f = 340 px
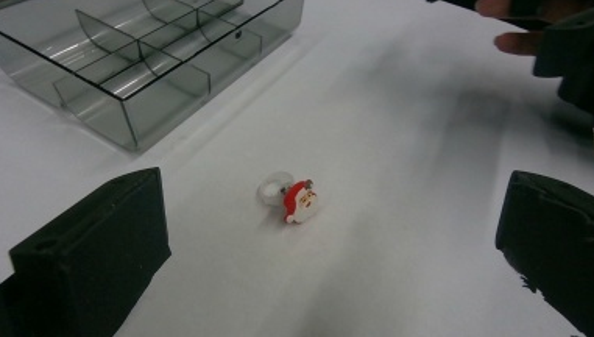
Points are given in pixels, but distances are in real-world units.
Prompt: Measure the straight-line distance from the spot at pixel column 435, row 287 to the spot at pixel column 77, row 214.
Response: About 16.4 centimetres

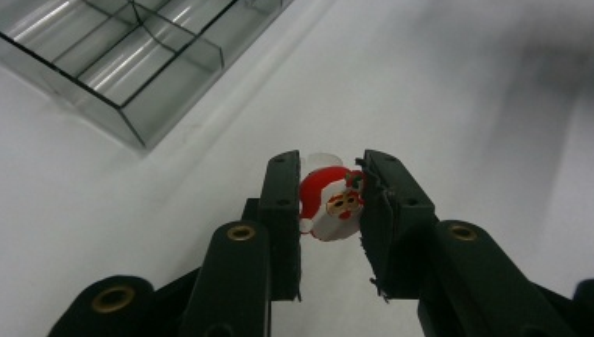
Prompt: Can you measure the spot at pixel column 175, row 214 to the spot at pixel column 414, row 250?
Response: About 12.7 centimetres

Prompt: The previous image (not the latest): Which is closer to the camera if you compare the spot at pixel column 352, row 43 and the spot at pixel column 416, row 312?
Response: The spot at pixel column 416, row 312

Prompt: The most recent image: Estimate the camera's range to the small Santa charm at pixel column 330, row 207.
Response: About 8.8 centimetres

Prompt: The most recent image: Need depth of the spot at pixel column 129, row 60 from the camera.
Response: About 19.7 centimetres

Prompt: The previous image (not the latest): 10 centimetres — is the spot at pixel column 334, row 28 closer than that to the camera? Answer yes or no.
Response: No

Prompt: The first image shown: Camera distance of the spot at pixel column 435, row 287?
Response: About 17.1 centimetres

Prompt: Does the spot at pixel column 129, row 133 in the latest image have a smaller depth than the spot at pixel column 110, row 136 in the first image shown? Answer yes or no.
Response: Yes

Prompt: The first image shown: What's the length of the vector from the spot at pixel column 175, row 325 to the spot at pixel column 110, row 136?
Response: About 11.6 centimetres

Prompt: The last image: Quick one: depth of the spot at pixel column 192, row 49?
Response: About 15.4 centimetres

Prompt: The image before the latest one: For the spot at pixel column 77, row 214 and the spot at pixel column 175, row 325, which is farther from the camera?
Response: The spot at pixel column 175, row 325

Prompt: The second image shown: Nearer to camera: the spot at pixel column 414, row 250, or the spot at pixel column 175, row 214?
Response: The spot at pixel column 414, row 250

